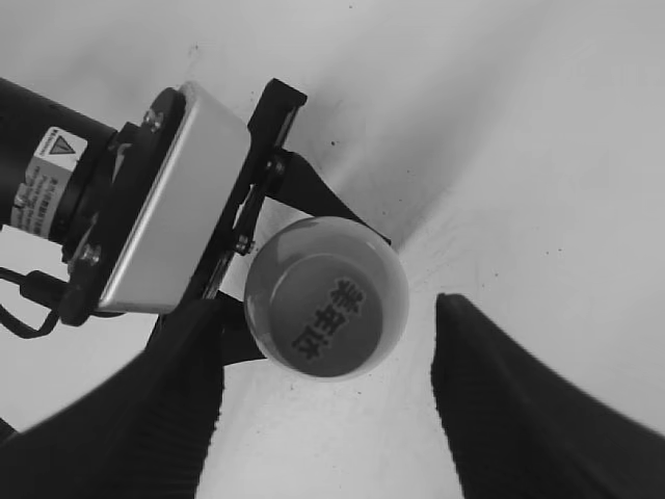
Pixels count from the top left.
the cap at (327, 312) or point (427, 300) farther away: Point (427, 300).
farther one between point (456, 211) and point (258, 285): Point (456, 211).
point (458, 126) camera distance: 37 centimeters.
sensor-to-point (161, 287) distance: 16 centimeters.
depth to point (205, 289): 21 centimeters.
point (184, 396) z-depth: 9 centimeters.
